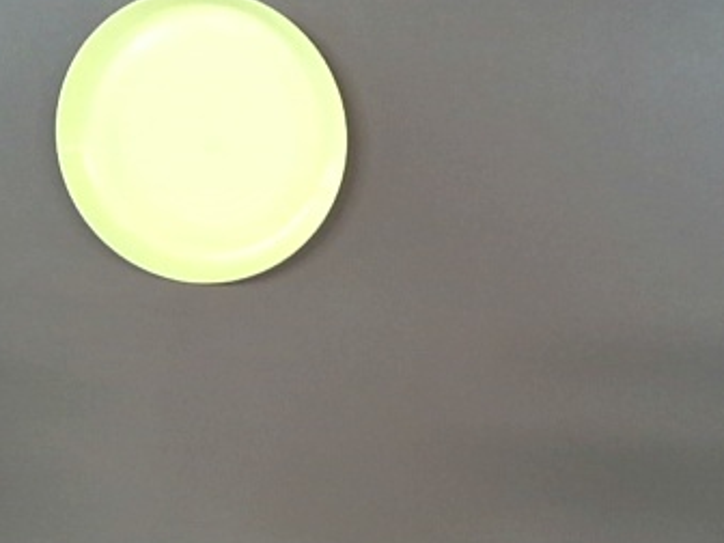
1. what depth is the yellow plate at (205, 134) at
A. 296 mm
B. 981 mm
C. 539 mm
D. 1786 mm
C
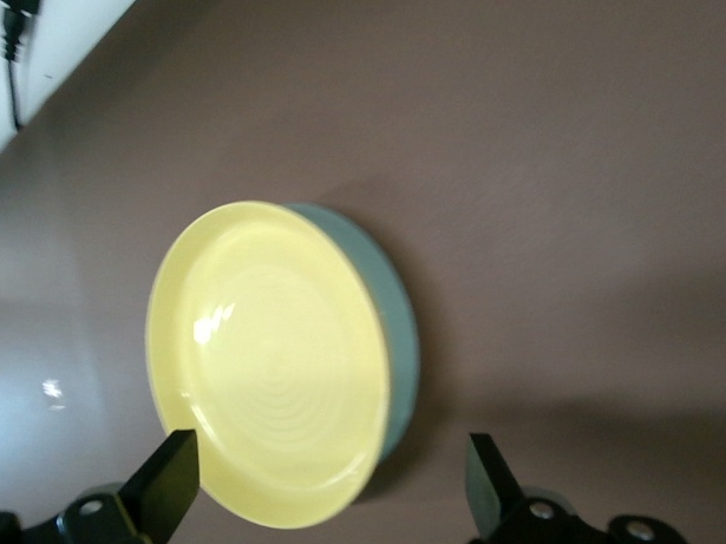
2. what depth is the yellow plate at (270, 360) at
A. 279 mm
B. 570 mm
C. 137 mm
A
